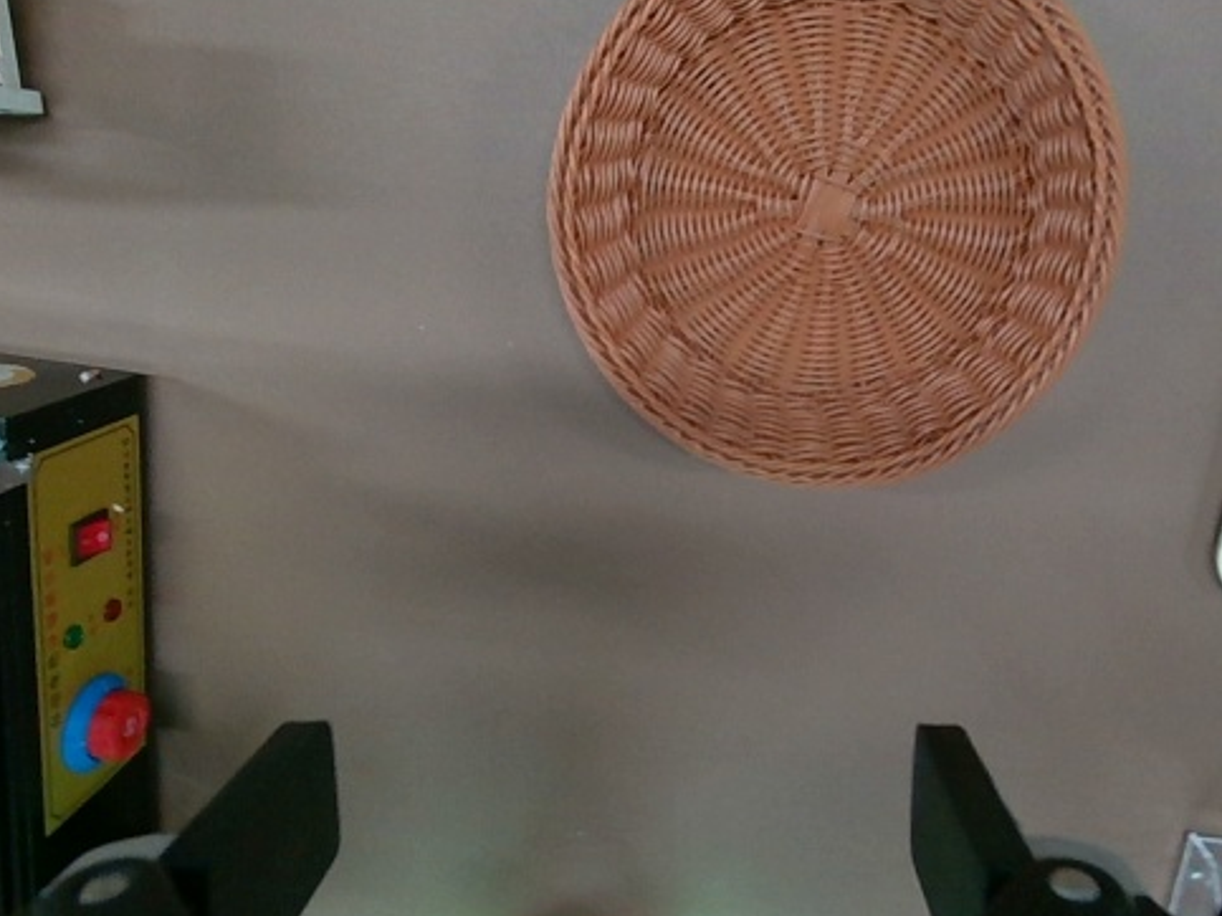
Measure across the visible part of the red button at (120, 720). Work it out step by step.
Actual size ≈ 4.2 cm
Edge pixels: (110, 760), (128, 689)
Size in the image = sqrt((128 - 110)^2 + (760 - 689)^2) = 73 px
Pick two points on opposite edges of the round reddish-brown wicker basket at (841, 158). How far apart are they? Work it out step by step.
Actual size ≈ 28.8 cm
Edge pixels: (550, 192), (1122, 192)
Size in the image = 1122 - 550 = 572 px
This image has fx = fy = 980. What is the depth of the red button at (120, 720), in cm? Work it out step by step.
Depth = focal length * actual size / size in the image = 980 * 4.2 / 73 = 56.4 cm
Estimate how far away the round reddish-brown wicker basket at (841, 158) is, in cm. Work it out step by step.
Depth = focal length * actual size / size in the image = 980 * 28.8 / 572 = 49.3 cm
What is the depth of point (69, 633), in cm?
55.8
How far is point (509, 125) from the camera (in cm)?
55.3
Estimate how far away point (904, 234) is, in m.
0.54
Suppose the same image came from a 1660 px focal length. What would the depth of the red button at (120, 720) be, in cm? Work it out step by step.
Depth = focal length * actual size / size in the image = 1660 * 4.2 / 73 = 95.5 cm
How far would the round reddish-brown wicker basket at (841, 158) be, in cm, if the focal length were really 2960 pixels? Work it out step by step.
Depth = focal length * actual size / size in the image = 2960 * 28.8 / 572 = 149.0 cm
